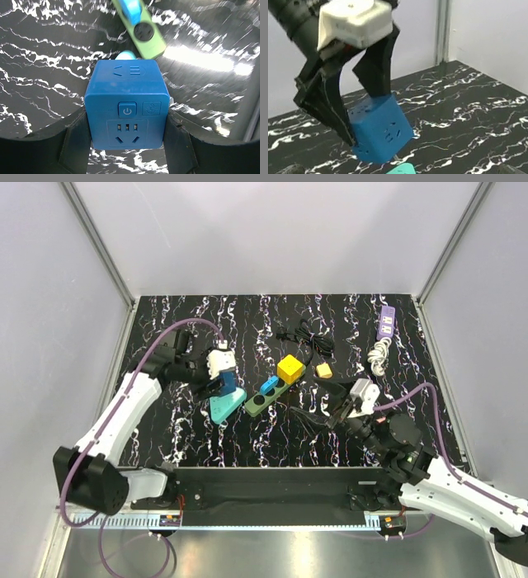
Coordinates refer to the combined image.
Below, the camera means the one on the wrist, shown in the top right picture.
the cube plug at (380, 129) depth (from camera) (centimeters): 38.3
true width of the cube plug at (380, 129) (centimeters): 6.5
